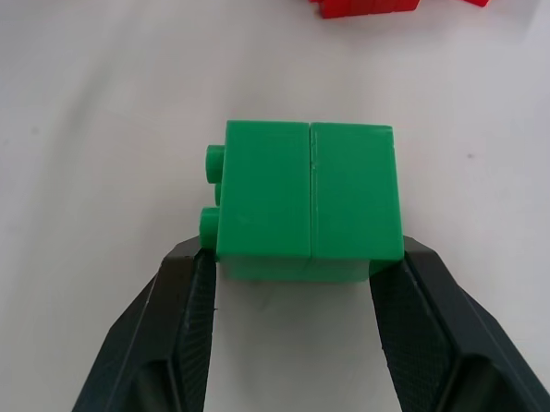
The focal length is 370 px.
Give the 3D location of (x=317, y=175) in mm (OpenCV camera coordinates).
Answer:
(9, -7, 79)

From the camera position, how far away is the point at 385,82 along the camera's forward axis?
0.134 m

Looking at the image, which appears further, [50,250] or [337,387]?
[50,250]

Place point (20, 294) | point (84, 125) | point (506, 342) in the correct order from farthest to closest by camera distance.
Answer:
1. point (84, 125)
2. point (20, 294)
3. point (506, 342)

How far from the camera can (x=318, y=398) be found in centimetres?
8.1

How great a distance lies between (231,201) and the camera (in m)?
0.077

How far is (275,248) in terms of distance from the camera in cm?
7.3

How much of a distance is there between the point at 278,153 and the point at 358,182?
18mm

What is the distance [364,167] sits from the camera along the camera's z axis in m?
0.081

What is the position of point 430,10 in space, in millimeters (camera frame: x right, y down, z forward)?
(63, -80, 148)

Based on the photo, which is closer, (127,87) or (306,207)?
(306,207)

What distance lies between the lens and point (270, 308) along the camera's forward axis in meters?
0.095

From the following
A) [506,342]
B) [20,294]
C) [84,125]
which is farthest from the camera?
[84,125]

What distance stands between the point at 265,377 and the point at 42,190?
0.090 m

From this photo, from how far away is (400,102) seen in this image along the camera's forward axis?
0.130m

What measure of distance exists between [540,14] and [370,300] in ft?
0.470

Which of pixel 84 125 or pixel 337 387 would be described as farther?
pixel 84 125

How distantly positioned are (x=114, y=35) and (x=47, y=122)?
0.043 metres

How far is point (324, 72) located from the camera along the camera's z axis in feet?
0.445

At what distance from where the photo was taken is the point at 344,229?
0.075 meters

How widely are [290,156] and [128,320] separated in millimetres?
46

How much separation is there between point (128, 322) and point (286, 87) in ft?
0.322

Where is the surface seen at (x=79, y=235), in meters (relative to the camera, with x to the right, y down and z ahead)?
(-0.059, 0.009, 0.109)
